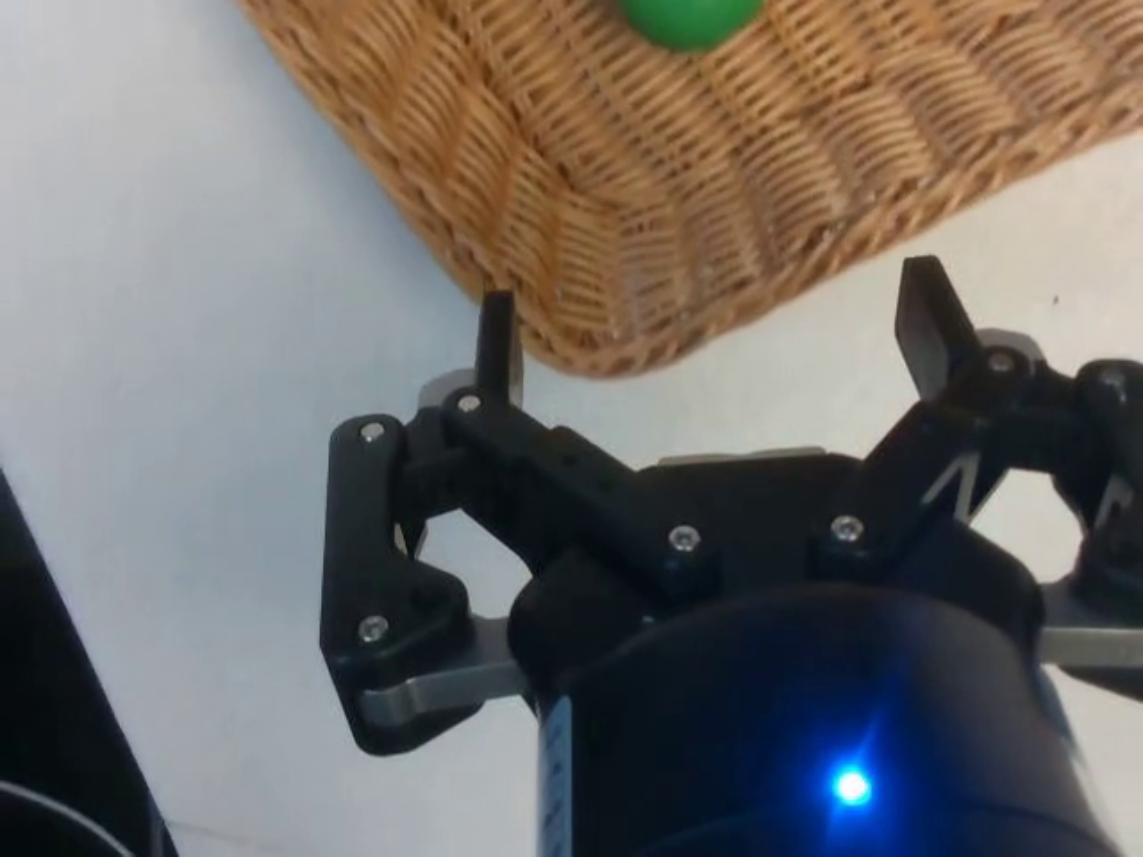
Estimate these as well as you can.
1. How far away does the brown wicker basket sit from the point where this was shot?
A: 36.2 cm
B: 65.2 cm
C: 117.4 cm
A
